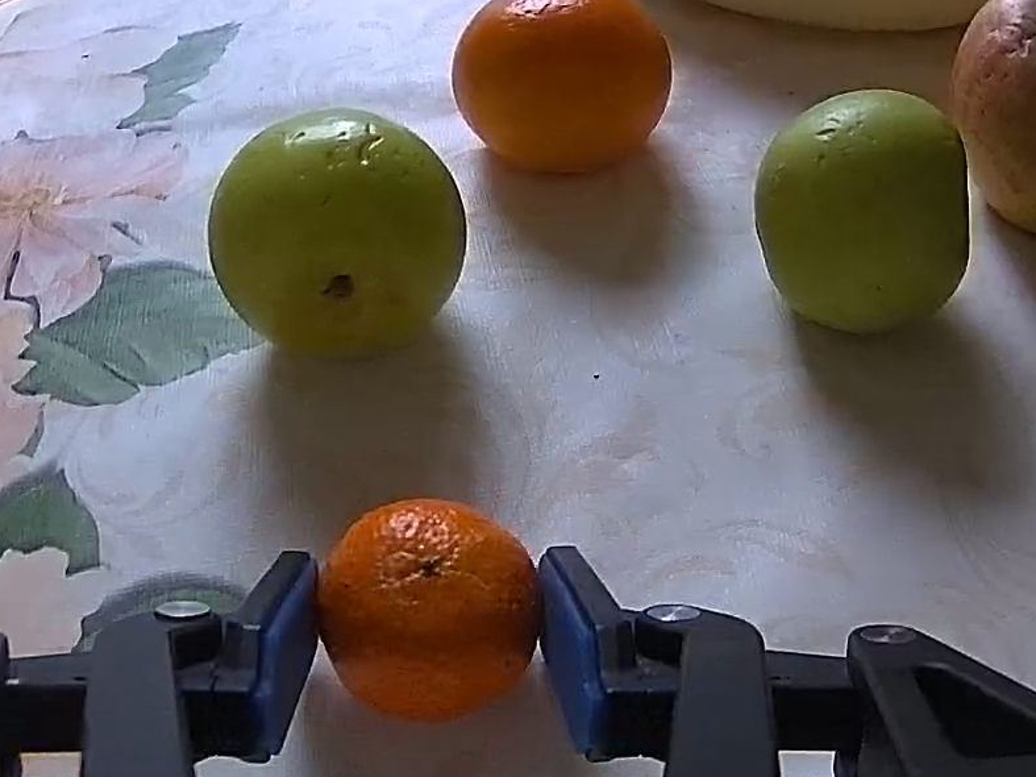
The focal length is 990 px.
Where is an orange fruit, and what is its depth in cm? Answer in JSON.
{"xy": [425, 588], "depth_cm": 13.4}
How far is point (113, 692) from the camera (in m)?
0.085
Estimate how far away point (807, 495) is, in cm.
17.4
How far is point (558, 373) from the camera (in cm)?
20.3
